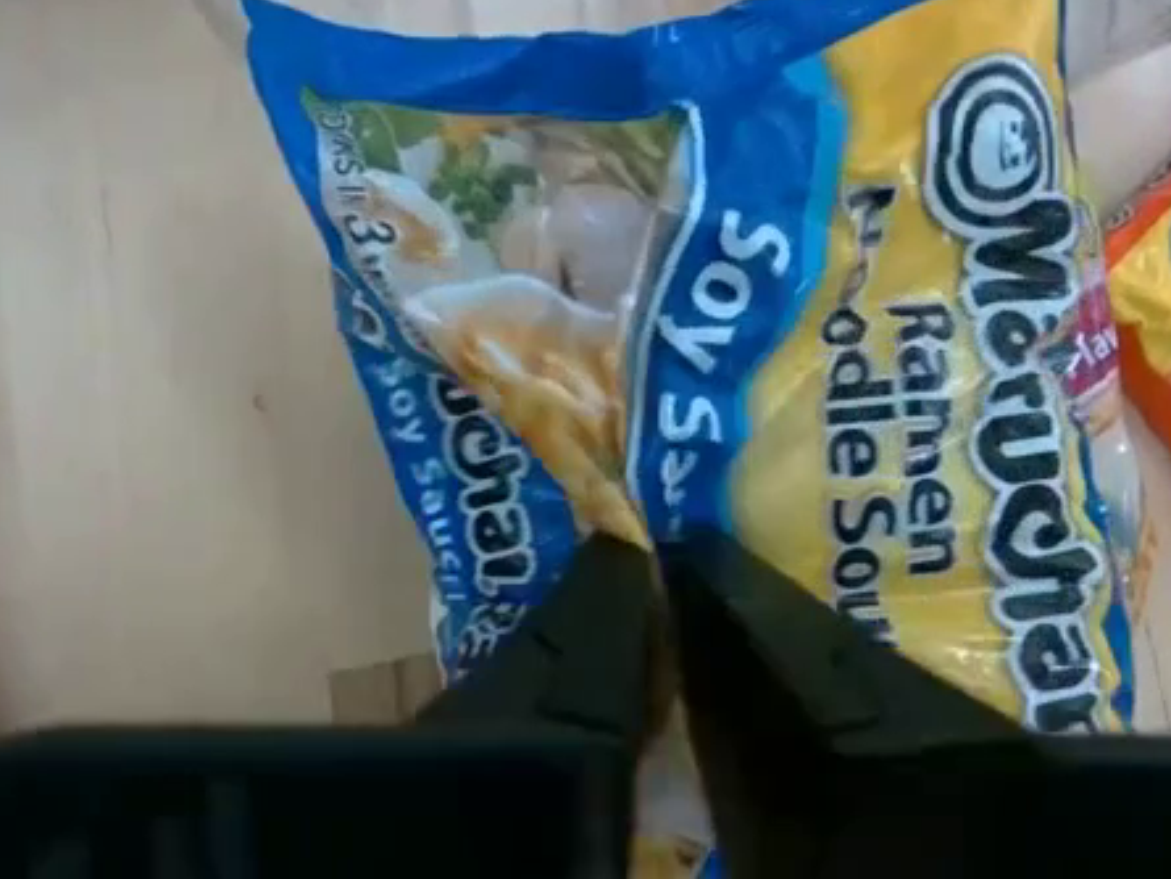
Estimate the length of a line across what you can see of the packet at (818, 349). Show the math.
True size: about 9.7 cm
Opposite edges: (366, 389), (1108, 325)
Apparent size = sqrt((1108 - 366)^2 + (389 - 325)^2) = 745 px
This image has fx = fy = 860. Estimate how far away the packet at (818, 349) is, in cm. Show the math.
Depth = focal length * true size / apparent size = 860 * 9.7 / 745 = 11.2 cm
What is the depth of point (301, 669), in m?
0.156
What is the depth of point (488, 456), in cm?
10.9
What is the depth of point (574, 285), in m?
0.104
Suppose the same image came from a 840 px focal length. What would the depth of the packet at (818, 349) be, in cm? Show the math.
Depth = focal length * true size / apparent size = 840 * 9.7 / 745 = 10.9 cm
